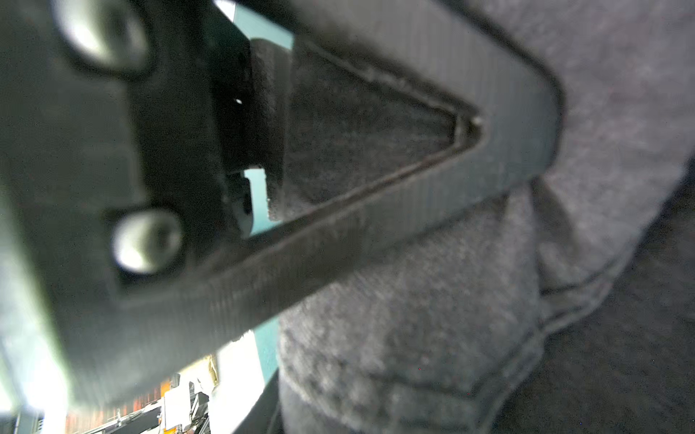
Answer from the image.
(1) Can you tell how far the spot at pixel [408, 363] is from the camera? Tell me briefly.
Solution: Seen from the camera, the spot at pixel [408, 363] lies at a depth of 0.060 m.
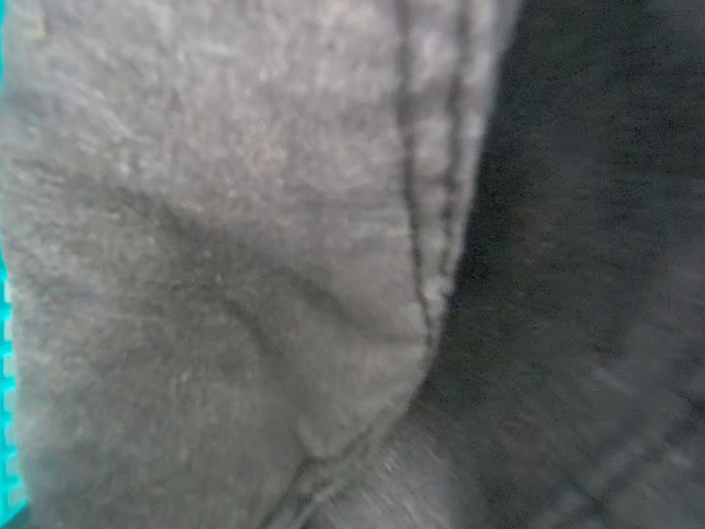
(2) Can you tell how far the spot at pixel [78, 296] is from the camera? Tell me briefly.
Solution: Seen from the camera, the spot at pixel [78, 296] lies at a depth of 0.060 m.
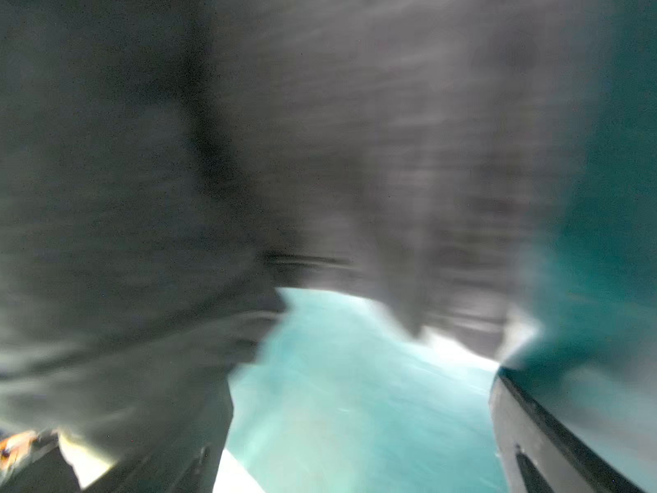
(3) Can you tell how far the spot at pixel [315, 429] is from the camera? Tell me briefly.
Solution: Seen from the camera, the spot at pixel [315, 429] lies at a depth of 0.168 m.
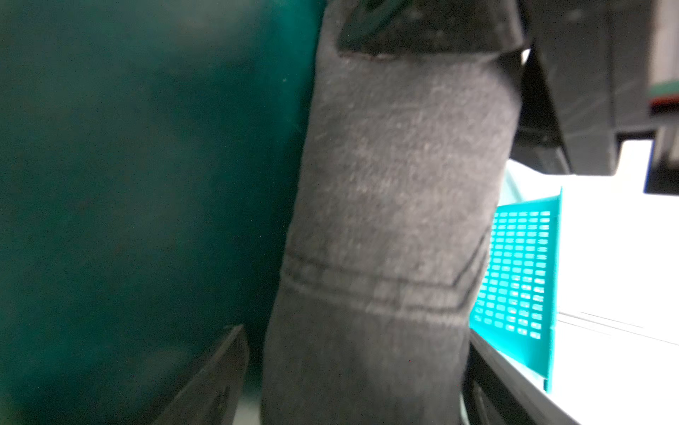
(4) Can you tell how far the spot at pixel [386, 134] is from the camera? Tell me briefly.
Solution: Seen from the camera, the spot at pixel [386, 134] lies at a depth of 0.071 m.
